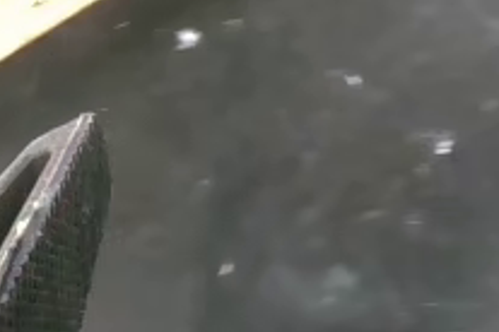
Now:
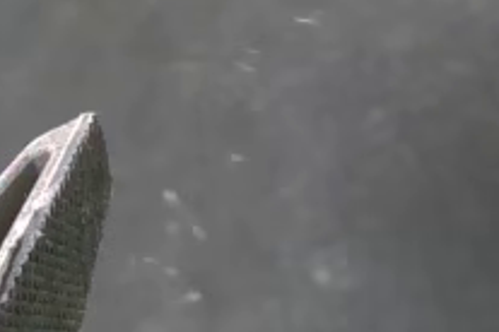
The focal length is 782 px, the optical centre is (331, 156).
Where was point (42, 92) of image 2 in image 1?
out of view
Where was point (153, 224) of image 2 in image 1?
out of view
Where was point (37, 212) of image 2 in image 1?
on the gripper
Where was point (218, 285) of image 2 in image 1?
out of view
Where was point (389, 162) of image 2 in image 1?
out of view
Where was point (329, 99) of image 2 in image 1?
out of view
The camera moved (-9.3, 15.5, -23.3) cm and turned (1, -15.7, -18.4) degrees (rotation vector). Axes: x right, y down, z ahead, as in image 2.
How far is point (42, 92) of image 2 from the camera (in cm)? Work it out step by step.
Same point in image 1: out of view, so can't triangulate
Estimated depth: about 46.1 cm
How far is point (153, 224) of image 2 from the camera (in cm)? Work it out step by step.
Same point in image 1: out of view, so can't triangulate
Estimated depth: about 42.2 cm
